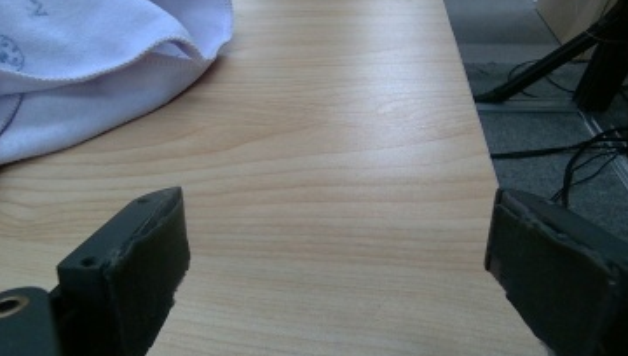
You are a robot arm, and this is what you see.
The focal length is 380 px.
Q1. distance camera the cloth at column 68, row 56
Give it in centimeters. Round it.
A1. 20 centimeters.

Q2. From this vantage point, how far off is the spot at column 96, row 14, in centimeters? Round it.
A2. 21 centimeters.

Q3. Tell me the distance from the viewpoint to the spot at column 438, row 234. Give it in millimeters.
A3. 151 millimeters.

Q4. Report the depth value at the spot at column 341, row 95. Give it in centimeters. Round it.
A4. 23 centimeters.

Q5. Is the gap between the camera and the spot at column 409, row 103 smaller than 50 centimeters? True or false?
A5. True.

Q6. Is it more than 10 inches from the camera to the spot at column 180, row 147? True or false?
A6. False.

